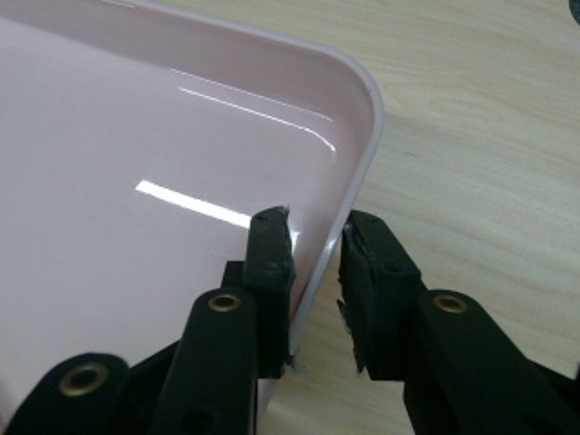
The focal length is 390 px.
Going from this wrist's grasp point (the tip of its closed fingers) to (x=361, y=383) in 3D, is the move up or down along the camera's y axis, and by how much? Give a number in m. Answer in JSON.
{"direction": "down", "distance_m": 0.068}

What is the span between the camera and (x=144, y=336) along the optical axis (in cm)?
16.6

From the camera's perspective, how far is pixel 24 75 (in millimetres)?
202

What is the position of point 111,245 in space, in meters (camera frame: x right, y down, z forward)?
(-0.081, 0.013, 0.176)

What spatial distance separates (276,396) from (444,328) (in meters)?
0.141

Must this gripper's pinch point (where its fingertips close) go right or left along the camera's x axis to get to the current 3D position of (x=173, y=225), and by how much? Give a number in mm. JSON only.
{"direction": "left", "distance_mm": 58}

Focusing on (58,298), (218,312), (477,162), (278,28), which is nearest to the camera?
(218,312)

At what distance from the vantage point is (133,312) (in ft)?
0.553

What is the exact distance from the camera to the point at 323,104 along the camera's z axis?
0.170 m

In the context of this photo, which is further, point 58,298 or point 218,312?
point 58,298

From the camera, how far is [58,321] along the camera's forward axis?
0.558 ft

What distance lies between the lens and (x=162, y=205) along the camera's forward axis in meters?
0.178

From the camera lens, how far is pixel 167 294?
16.9cm

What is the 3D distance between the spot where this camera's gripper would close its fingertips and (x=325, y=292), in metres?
0.087

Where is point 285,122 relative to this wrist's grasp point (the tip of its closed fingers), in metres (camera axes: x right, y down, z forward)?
(-0.008, -0.052, 0.067)

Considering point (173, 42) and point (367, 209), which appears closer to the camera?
point (173, 42)

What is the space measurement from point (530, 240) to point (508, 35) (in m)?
0.111

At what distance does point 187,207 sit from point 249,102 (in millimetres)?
56

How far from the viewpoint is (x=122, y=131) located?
0.189 metres

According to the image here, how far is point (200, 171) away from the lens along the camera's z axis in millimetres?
179

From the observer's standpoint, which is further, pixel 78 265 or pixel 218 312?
pixel 78 265

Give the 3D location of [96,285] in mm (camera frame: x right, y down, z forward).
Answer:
(-86, 30, 172)

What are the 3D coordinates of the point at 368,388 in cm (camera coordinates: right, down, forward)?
(3.6, 7.9, 18.1)

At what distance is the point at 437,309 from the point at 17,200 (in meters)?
0.197

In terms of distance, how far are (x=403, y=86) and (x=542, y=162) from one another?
79 mm

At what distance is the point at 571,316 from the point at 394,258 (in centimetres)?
14.4

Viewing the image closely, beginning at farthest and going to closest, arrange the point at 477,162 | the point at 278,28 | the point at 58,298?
the point at 278,28 > the point at 477,162 > the point at 58,298
